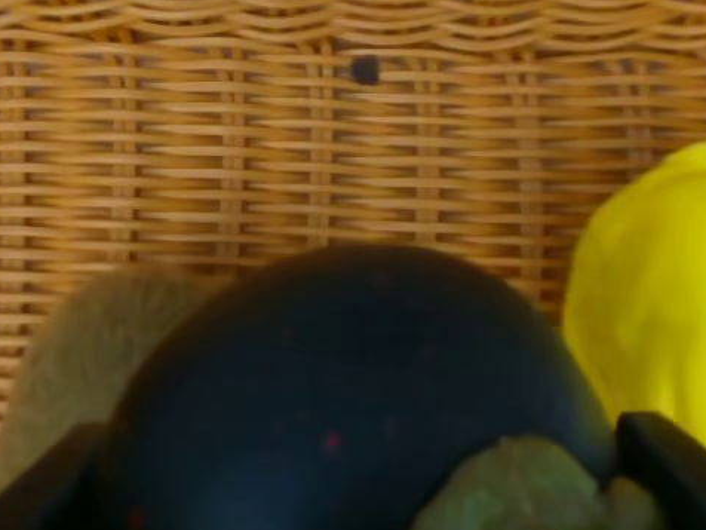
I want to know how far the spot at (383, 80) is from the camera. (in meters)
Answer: 0.211
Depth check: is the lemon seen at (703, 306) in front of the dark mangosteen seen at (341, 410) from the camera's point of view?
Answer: No.
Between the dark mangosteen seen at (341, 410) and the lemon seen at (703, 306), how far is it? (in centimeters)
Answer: 8.6
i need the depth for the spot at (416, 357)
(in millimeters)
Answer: 92
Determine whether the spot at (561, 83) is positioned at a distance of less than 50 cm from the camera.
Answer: Yes.
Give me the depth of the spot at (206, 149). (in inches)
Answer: 8.3
